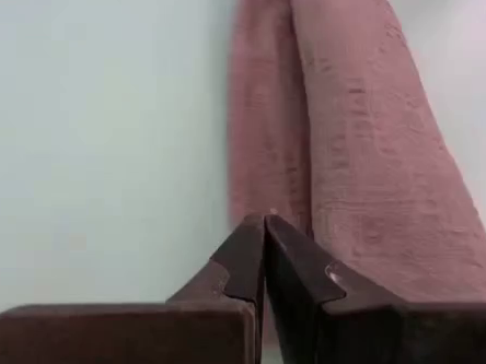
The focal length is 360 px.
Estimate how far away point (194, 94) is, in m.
0.200
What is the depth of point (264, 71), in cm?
19.5
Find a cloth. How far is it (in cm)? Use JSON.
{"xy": [342, 163], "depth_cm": 15.0}
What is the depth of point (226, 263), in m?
0.072
